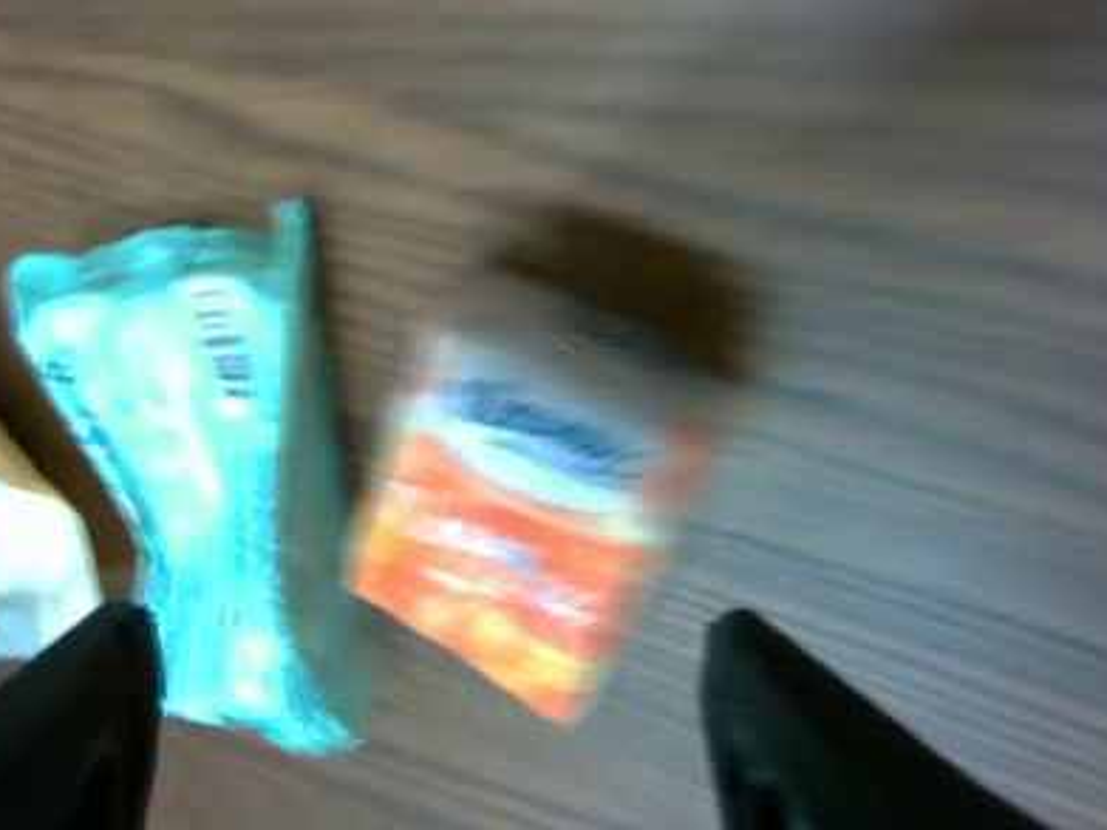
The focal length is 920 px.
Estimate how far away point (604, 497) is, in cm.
14.7
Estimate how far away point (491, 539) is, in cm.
16.2
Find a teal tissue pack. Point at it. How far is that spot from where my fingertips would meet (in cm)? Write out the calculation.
Where the fingertips would meet: at (451, 653), depth ≈ 9.5 cm
Teal tissue pack: at (168, 335), depth ≈ 19.2 cm
Forward = object depth − fingertip depth = 19.2 − 9.5 = 9.7 cm
Right of the fingertips ≈ -5.9 cm
Down from the fingertips ≈ -3.1 cm
Total distance = √(forward² + right² + down²) = √(9.7² + (-5.9)² + (-3.1)²) = 11.8 cm
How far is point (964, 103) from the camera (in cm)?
12.7
